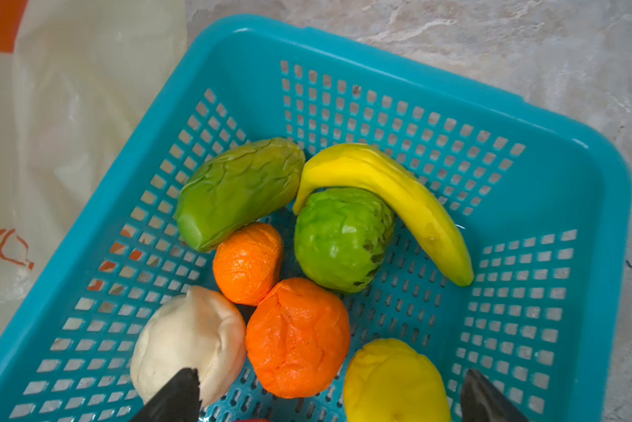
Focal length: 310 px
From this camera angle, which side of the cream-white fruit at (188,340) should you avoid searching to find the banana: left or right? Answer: left
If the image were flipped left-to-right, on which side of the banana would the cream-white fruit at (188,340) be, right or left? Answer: right
